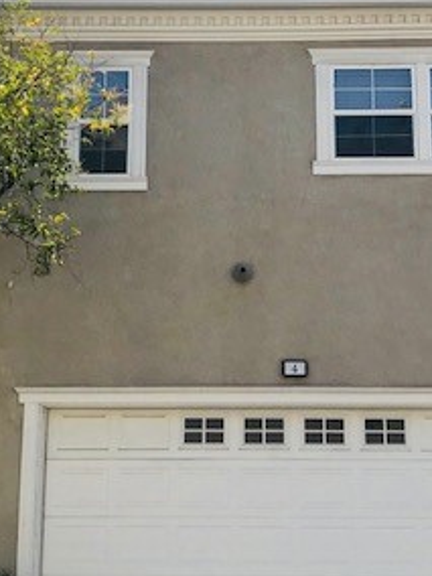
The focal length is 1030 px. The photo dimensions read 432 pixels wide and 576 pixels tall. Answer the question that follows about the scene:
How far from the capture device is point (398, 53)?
11349 mm

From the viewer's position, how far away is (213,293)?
434 inches

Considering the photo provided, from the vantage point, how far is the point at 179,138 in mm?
11296

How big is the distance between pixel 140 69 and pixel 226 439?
4170 millimetres

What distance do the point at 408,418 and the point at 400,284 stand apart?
1423 mm

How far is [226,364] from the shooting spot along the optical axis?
35.9ft

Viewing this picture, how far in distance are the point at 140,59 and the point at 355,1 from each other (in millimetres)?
2489

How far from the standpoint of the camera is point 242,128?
11.3 meters

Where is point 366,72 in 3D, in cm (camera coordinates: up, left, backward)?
(244, -169, -1140)

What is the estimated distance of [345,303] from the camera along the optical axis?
10965 mm

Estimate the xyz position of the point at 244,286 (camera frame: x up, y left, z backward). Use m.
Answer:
(0.02, -0.31, -11.04)

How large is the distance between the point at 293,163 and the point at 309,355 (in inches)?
83.1

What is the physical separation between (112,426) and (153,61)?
4.05 m

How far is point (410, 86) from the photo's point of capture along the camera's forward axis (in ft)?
37.2

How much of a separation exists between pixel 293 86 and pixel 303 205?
138cm

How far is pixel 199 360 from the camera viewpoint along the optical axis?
36.0ft

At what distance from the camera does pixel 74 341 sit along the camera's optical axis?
11035 mm

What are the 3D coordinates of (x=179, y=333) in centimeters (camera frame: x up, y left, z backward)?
(-48, 38, -1099)
